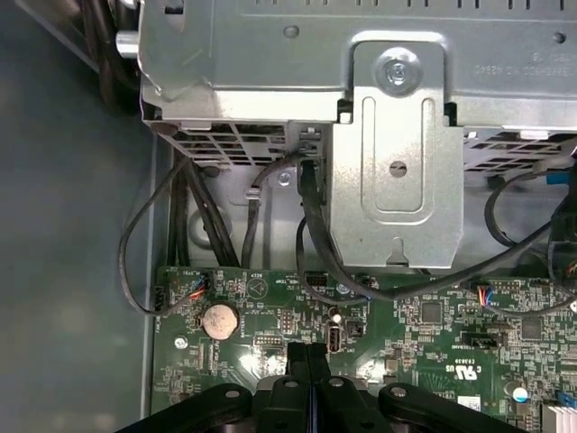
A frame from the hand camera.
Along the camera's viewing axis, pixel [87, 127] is 14.2 cm out.
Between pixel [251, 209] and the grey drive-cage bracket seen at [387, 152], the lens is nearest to the grey drive-cage bracket seen at [387, 152].
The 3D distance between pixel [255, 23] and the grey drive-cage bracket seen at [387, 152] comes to 7.0 cm.
